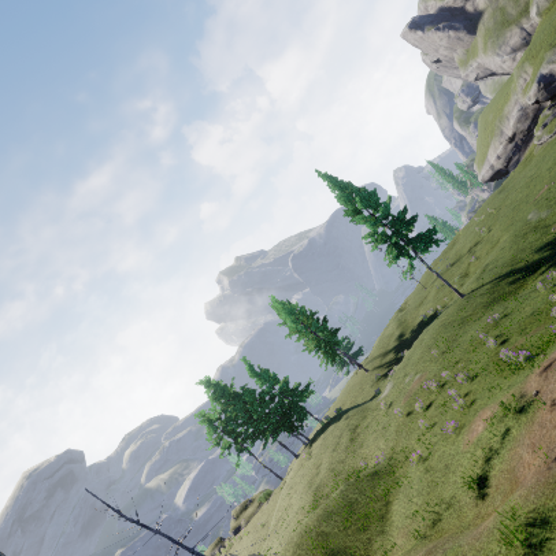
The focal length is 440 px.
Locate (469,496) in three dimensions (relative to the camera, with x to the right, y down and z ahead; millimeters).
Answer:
(6455, 7287, 14479)

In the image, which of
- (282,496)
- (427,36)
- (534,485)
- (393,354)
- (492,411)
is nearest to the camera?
(534,485)

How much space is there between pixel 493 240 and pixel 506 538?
34.2m

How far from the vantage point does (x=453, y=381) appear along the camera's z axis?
76.0ft

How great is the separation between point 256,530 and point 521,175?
45.7m

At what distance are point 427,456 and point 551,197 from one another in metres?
26.9

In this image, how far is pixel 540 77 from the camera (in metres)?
45.0

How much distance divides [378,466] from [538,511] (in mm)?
13944

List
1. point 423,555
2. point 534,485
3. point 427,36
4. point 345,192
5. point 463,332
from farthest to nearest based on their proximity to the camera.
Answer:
1. point 427,36
2. point 345,192
3. point 463,332
4. point 423,555
5. point 534,485

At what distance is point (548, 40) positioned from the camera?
4499 cm

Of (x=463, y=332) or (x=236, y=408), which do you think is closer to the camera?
(x=463, y=332)

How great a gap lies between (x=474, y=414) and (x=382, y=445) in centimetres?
940

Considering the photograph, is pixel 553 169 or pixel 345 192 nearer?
pixel 345 192

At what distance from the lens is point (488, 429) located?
51.1 ft

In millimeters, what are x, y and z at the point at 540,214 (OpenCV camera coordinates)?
(21622, -5263, 34021)

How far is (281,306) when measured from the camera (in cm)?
4818

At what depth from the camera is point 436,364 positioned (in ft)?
89.0

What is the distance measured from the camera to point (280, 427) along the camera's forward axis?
44.8 m

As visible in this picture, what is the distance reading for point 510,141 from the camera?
176 feet

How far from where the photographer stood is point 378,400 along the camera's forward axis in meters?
32.8

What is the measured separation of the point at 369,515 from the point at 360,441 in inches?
384

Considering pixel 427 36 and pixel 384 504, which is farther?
pixel 427 36

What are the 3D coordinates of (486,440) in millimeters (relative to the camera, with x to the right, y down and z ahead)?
(7466, 5732, 15202)
